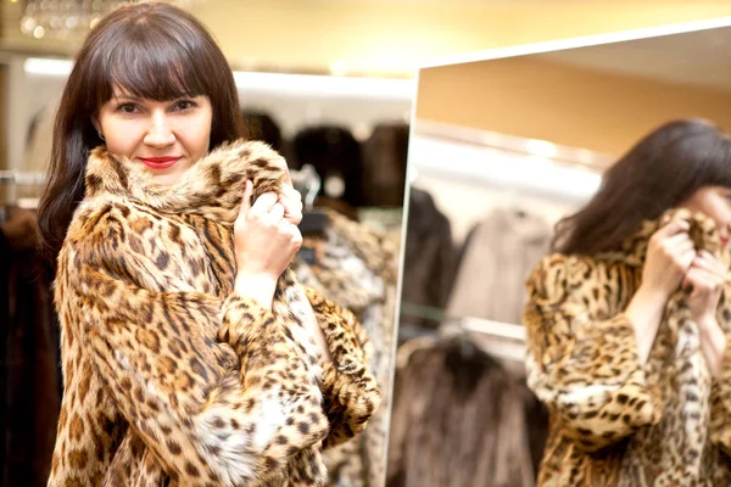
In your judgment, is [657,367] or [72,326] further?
[657,367]

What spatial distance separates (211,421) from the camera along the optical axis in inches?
50.6

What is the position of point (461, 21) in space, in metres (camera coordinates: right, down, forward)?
(0.38, -0.89, 3.74)

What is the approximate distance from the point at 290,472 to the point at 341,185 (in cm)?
197

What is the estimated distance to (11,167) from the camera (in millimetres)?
3662

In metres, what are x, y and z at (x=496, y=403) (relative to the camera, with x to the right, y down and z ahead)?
(0.34, 0.41, 2.41)

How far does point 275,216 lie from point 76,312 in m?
0.34

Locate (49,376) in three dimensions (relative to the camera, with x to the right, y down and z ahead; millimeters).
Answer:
(-862, 364, 2551)

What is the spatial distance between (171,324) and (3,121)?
2598 millimetres

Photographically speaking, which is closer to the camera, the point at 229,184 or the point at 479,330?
the point at 229,184

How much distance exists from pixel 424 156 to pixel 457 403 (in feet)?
2.25

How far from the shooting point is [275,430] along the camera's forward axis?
1.31m

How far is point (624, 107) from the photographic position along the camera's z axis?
200 centimetres

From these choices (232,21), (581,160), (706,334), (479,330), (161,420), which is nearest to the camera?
(161,420)

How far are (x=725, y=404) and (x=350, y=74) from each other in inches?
78.4

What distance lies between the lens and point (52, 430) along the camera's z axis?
2580 mm

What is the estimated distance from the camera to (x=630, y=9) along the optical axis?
10.5 feet

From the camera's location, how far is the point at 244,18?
4109 millimetres

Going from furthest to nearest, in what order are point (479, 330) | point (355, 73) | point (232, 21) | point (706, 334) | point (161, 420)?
point (232, 21)
point (355, 73)
point (479, 330)
point (706, 334)
point (161, 420)

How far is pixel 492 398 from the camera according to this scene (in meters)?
2.44

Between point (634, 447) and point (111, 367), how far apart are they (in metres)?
1.08

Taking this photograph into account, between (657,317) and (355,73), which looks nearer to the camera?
(657,317)

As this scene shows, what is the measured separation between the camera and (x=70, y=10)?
3246mm
